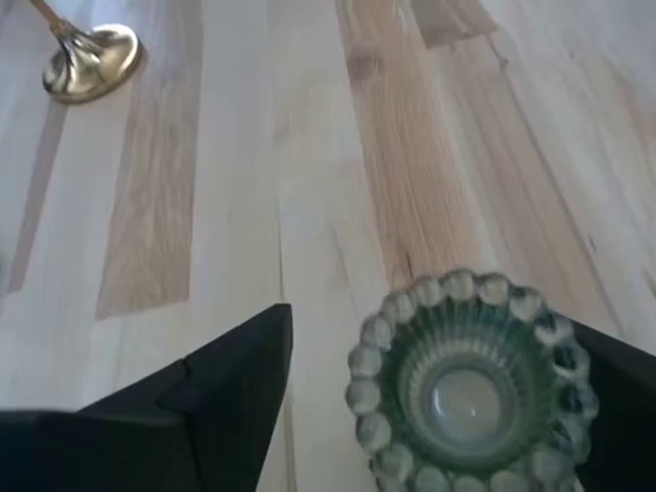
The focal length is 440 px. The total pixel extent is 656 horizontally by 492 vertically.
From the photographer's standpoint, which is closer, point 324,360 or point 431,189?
point 324,360

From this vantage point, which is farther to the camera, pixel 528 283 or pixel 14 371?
pixel 14 371

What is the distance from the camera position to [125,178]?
251 mm

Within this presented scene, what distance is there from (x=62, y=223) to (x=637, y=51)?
0.985 feet

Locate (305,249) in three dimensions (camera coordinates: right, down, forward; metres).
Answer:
(-0.009, 0.002, 0.196)

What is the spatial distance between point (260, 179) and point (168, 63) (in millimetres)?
128

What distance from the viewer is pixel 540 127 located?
0.626 ft

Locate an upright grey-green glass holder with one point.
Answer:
(472, 384)

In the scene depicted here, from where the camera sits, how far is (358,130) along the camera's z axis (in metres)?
0.220

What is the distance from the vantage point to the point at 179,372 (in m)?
0.072

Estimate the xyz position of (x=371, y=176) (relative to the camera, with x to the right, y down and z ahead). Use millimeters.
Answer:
(20, -32, 205)

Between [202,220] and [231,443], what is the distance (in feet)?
0.529

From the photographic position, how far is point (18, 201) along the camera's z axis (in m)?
0.267

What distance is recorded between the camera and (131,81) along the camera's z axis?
0.294 m

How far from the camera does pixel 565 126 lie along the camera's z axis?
0.188 m

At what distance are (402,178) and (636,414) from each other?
0.487 feet

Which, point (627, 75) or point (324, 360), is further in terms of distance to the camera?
point (627, 75)

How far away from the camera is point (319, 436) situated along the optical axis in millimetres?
157
